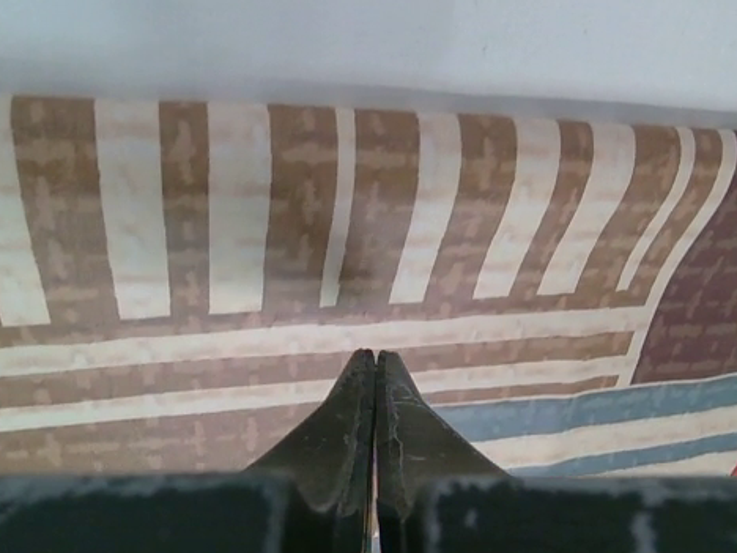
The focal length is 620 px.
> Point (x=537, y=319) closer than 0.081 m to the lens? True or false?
False.
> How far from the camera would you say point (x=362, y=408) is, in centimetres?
Looks like 10.4 cm.
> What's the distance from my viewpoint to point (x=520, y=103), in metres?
About 0.142 m.
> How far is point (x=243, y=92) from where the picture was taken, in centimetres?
About 12.6 cm from the camera.
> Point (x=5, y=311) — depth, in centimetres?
Roughly 13.4 cm from the viewpoint.
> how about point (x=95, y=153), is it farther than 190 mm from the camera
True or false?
False.
